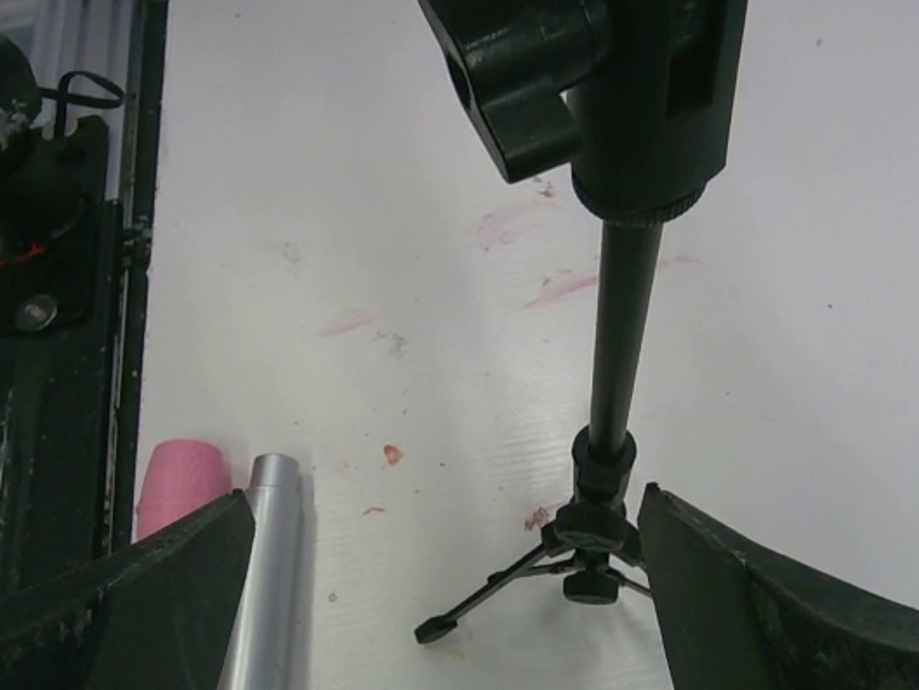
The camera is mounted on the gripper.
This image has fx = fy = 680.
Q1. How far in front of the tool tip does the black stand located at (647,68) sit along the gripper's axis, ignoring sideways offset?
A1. 0.018 metres

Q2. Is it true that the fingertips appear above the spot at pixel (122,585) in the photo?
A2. yes

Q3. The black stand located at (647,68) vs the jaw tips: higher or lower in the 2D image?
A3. higher

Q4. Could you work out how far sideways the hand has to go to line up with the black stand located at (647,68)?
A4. right by 0.031 metres

